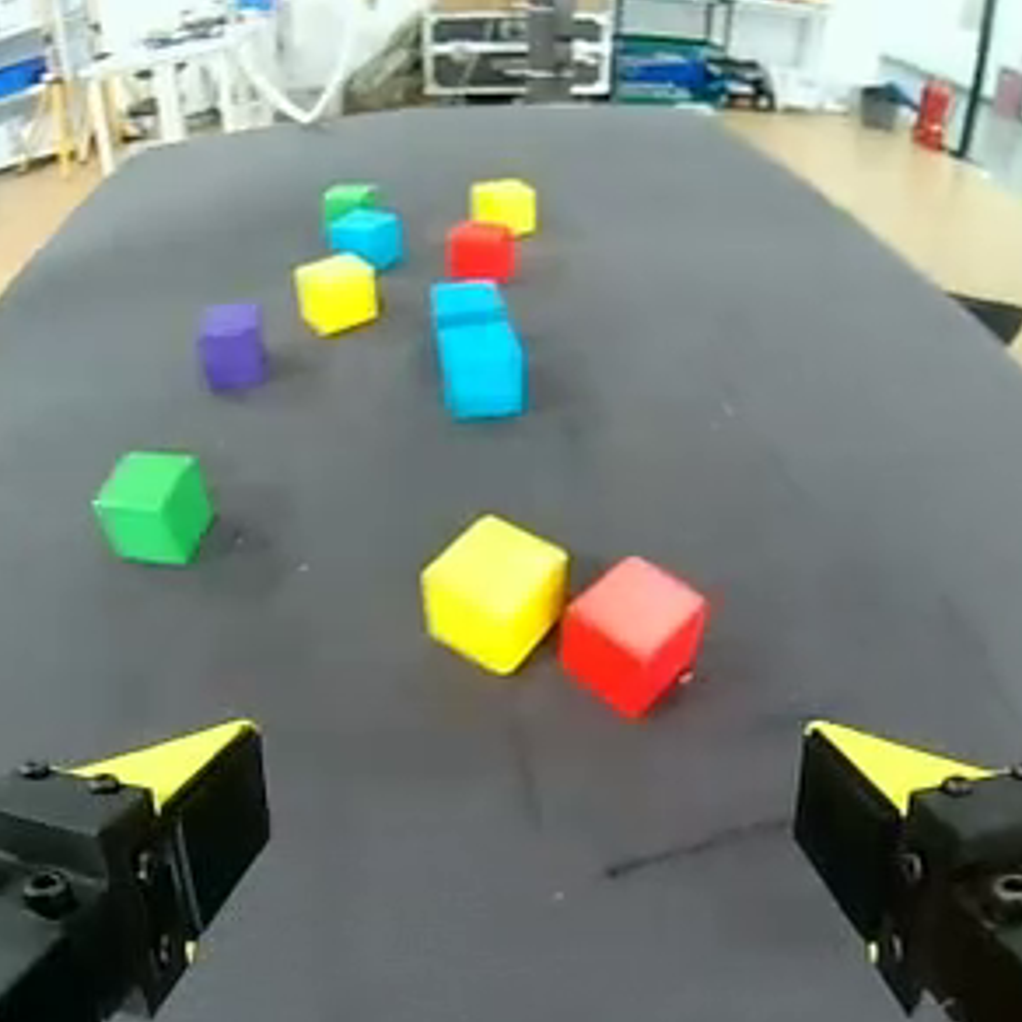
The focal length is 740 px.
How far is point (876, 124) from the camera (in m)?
4.325
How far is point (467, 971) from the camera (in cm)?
15.2
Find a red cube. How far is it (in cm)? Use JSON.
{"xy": [631, 624], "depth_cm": 20.1}
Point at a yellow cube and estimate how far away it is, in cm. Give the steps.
Position in the image: (491, 589)
Opposite edges: (458, 649), (525, 534)
Apparent size = √((525 - 458)² + (649 - 534)²) = 133 px
Real size ≈ 4.1 cm
Distance from the camera = focal length · real size / apparent size = 740 · 4.1 / 133 = 22.8 cm
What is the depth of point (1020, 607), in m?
0.245
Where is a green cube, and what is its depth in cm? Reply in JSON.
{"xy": [152, 509], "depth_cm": 22.9}
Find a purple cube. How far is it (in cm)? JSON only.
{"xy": [236, 362], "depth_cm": 32.7}
